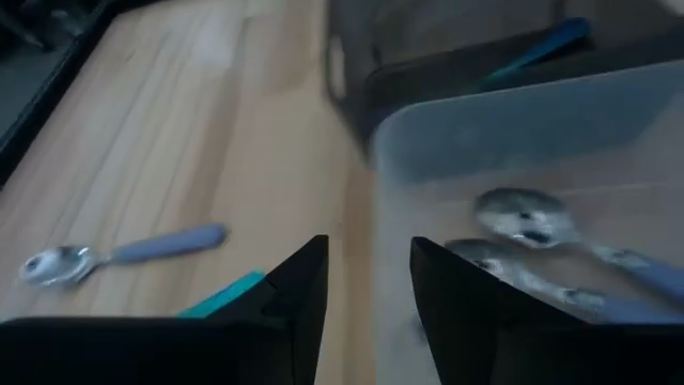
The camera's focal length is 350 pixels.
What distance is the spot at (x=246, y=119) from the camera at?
Roughly 0.324 m.

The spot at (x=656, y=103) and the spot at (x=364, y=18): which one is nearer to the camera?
The spot at (x=656, y=103).

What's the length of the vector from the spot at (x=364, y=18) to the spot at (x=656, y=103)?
Roughly 0.191 m.

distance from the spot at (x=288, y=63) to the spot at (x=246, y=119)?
Roughly 0.078 m.

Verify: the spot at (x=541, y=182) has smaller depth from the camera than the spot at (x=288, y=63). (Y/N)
Y.

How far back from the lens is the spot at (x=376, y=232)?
Roughly 0.226 m.

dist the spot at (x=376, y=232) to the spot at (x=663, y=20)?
Roughly 0.206 m.

